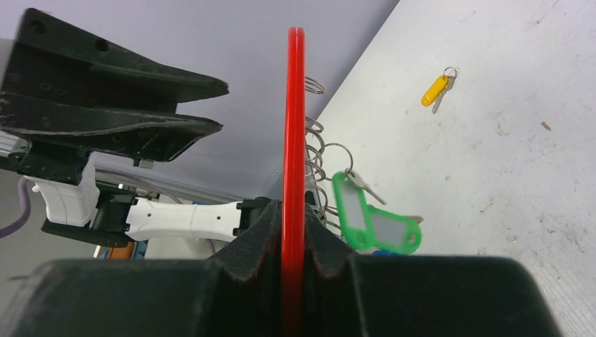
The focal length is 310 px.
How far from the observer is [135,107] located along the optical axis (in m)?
0.220

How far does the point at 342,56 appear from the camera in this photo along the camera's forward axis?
654 millimetres

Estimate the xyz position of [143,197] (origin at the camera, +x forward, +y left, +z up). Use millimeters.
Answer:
(536, 270, -52)

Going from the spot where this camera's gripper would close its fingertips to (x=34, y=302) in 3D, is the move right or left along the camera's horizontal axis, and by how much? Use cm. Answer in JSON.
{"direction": "left", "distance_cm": 2.3}

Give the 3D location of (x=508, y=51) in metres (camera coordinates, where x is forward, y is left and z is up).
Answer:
(0.345, -0.244, 0.134)

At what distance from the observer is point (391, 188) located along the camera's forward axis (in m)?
0.450

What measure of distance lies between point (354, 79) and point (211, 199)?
518 mm

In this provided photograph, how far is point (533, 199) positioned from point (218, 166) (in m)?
0.693

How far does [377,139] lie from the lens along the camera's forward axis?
0.510 metres

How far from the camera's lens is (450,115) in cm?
39.2

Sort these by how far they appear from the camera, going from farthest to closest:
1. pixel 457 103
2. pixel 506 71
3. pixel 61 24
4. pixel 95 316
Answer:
1. pixel 457 103
2. pixel 506 71
3. pixel 61 24
4. pixel 95 316

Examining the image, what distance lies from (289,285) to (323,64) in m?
0.638

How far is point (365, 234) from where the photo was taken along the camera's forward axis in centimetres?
17.6

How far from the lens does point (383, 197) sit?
0.459m

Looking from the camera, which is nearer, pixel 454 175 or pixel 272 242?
pixel 272 242

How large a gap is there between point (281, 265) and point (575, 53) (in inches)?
14.20

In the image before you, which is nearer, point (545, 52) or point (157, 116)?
point (157, 116)

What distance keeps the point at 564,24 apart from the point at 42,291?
1.406 feet

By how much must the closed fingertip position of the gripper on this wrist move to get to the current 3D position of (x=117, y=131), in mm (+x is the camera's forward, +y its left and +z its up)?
(41, 110, 41)

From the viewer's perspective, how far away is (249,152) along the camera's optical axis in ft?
2.639

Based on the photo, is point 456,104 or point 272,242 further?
point 456,104

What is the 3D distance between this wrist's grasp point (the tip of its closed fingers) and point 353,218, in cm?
4.7

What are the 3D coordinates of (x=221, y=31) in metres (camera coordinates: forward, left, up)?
(0.588, 0.145, 0.265)

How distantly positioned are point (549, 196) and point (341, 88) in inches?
18.26

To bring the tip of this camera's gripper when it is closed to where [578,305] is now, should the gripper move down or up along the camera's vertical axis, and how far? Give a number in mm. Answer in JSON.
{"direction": "down", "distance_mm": 88}

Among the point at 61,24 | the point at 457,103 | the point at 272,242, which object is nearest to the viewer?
the point at 272,242

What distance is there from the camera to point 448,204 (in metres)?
0.358
